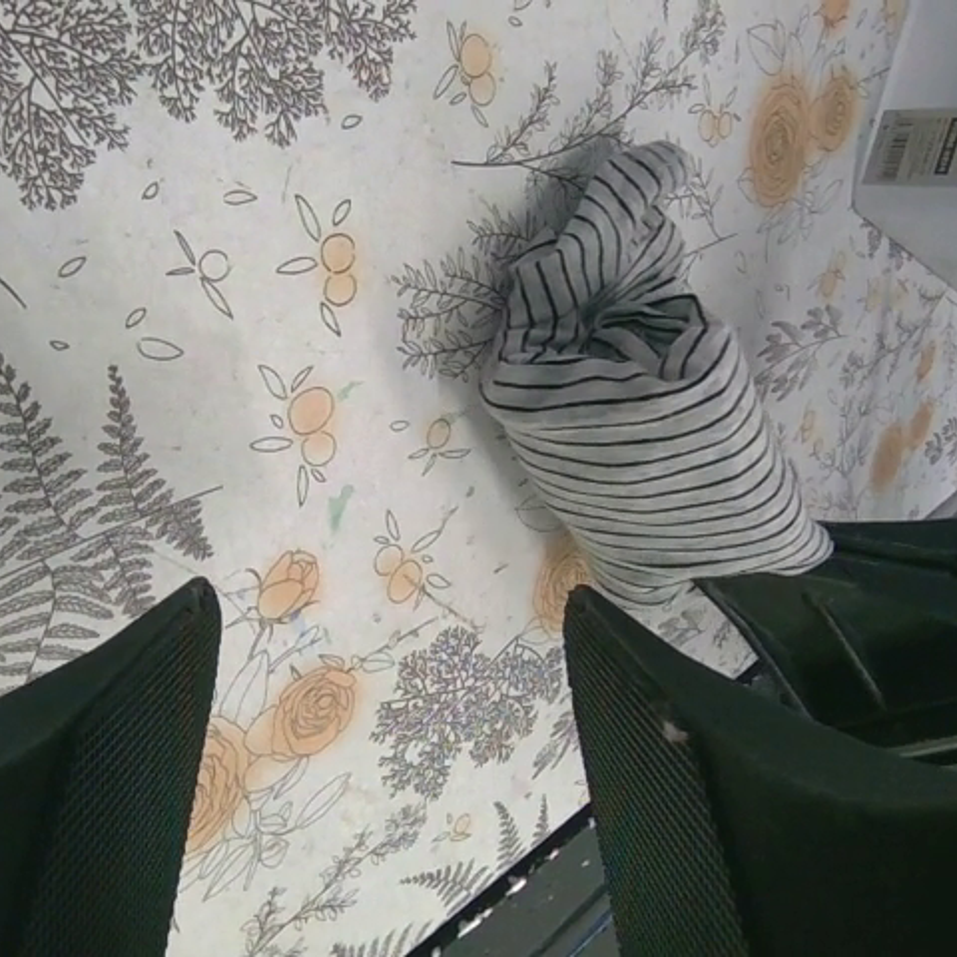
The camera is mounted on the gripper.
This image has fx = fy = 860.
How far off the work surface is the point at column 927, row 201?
29mm
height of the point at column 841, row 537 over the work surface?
70mm
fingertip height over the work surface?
61mm
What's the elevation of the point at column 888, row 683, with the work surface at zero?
89mm
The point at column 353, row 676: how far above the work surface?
0mm
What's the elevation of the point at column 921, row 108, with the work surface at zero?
18mm
